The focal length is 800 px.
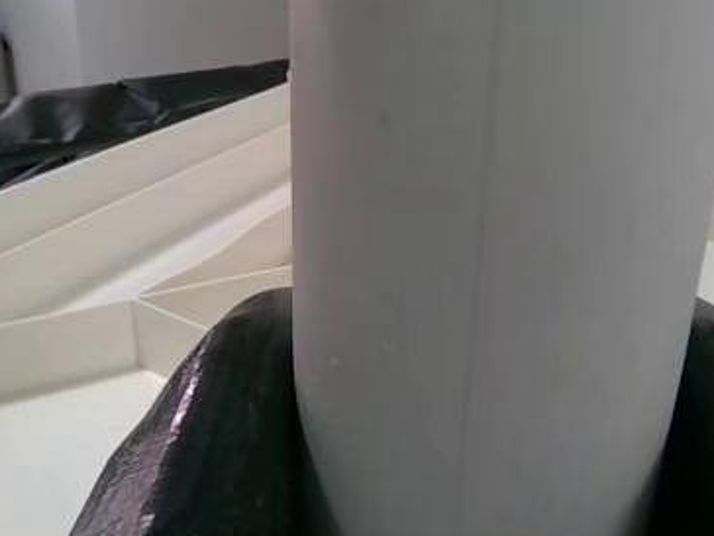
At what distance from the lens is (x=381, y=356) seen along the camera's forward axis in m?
0.06

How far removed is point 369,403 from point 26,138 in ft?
2.42

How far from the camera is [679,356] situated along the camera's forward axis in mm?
63

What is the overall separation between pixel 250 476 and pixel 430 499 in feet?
0.05

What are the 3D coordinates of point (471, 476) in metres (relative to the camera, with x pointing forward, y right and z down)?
(0.061, 0.009, 0.016)

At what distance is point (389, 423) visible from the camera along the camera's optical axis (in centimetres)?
6.2

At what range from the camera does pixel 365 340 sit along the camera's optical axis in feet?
0.20

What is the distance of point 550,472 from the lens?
0.06 m

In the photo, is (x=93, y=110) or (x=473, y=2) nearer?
(x=473, y=2)

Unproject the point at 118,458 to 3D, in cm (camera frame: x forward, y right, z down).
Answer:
(6.5, -1.9, 1.5)

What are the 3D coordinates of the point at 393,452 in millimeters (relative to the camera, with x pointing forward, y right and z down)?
(63, 3, 14)

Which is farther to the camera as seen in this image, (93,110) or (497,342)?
(93,110)

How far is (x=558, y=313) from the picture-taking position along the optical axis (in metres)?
0.06

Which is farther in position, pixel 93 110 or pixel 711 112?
pixel 93 110

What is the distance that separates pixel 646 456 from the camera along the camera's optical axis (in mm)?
64

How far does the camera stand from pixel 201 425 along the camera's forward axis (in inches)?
2.47

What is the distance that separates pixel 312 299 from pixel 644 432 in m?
0.03

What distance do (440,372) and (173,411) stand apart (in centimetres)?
2.2

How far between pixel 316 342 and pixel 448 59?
0.081ft

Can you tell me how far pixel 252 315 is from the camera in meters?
0.07
